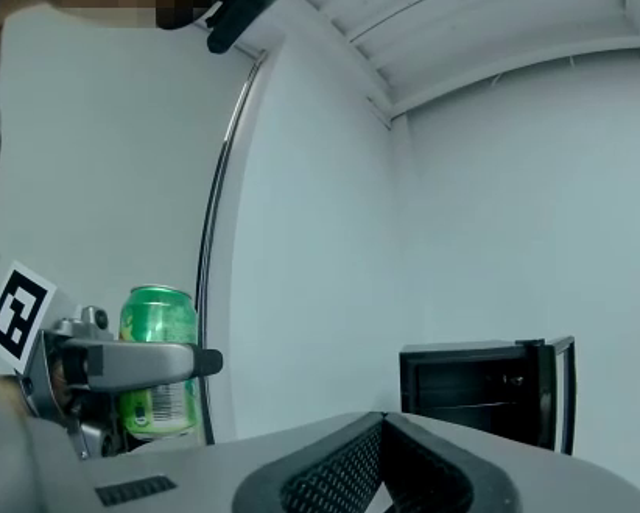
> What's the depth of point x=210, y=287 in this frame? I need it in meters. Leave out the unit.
0.854
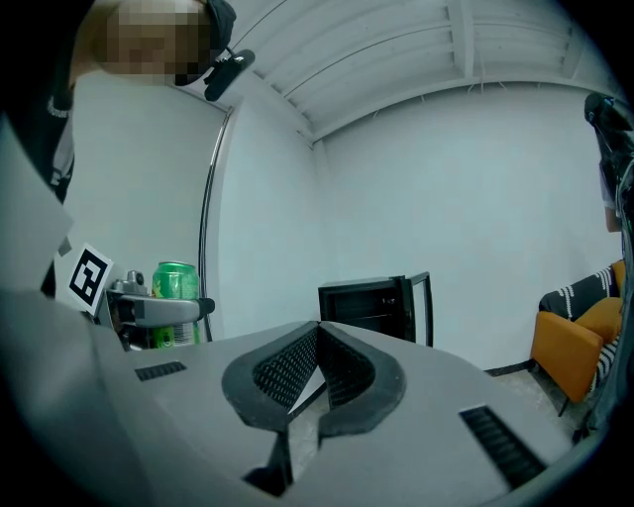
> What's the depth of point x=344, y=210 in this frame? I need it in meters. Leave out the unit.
1.480
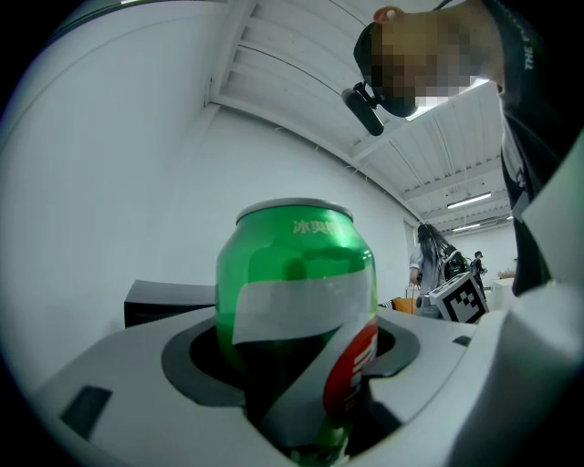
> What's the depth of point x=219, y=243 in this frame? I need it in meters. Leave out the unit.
0.957
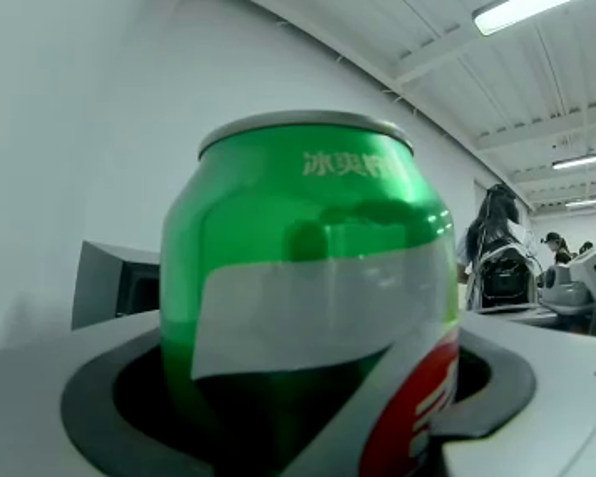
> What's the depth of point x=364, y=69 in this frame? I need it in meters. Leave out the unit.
1.732
